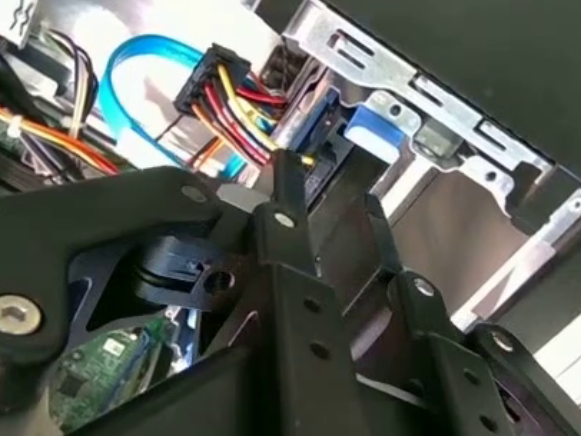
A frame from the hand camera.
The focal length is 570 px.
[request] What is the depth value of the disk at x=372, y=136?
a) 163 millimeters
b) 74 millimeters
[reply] a
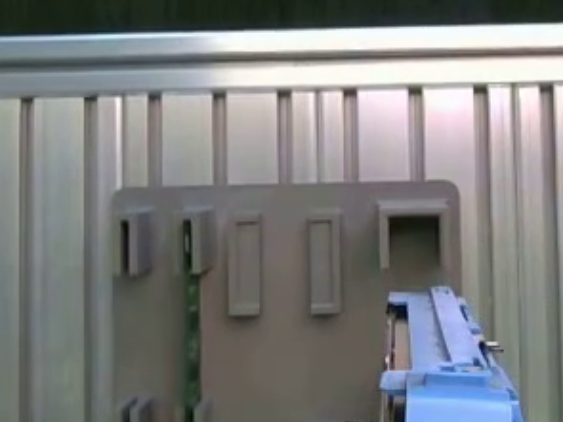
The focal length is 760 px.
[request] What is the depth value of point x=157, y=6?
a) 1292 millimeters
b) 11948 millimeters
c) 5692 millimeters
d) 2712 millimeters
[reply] a
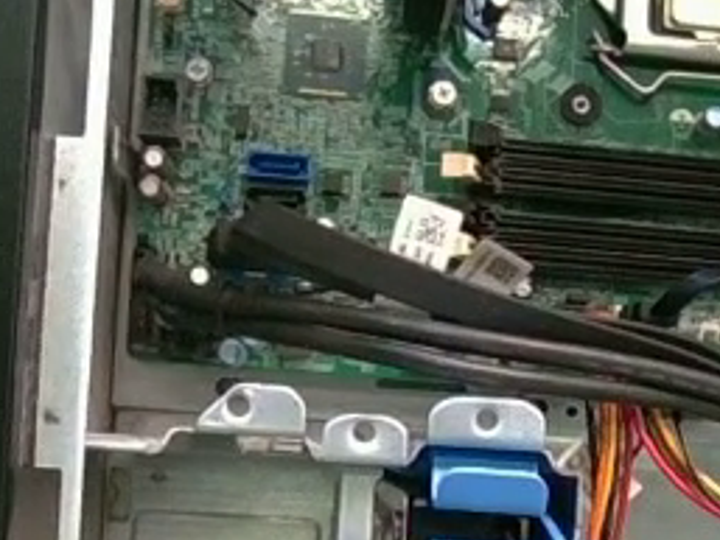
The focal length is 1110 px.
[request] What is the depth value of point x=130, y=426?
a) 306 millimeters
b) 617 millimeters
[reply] a
